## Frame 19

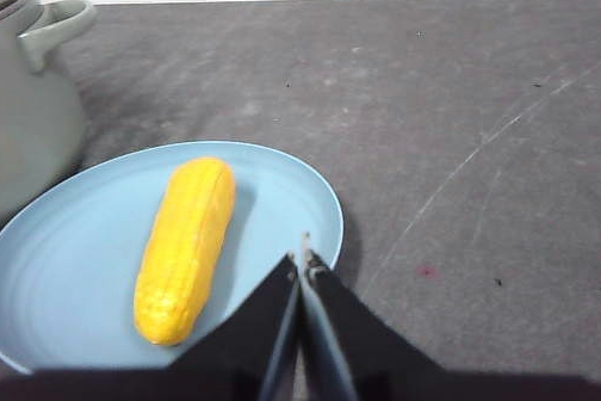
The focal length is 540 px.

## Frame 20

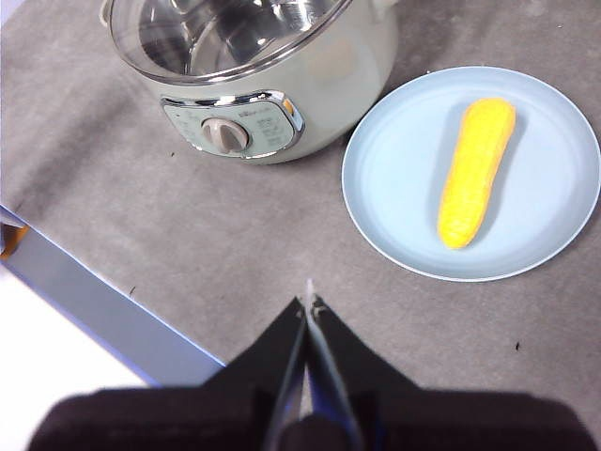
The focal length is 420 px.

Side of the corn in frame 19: left.
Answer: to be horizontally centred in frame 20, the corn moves left.
